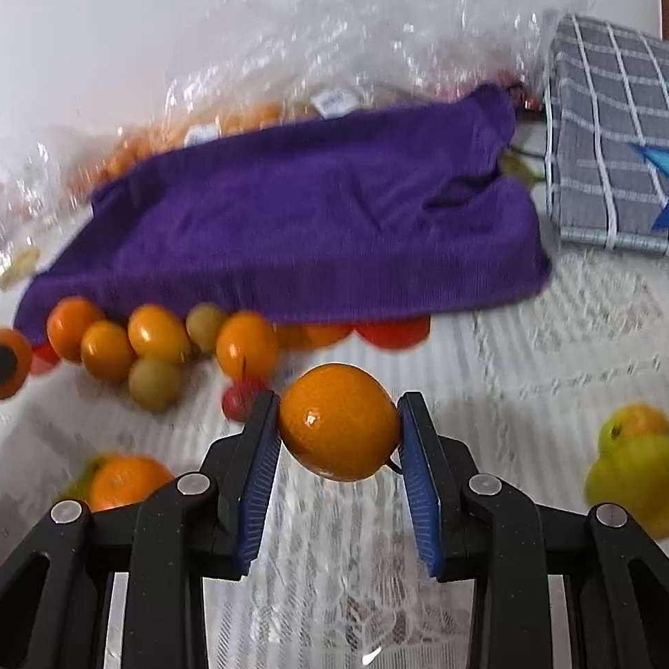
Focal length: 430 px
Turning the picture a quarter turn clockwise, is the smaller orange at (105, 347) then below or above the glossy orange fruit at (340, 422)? Above
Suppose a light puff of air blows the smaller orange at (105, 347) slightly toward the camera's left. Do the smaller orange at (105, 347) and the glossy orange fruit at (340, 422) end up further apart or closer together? Further apart
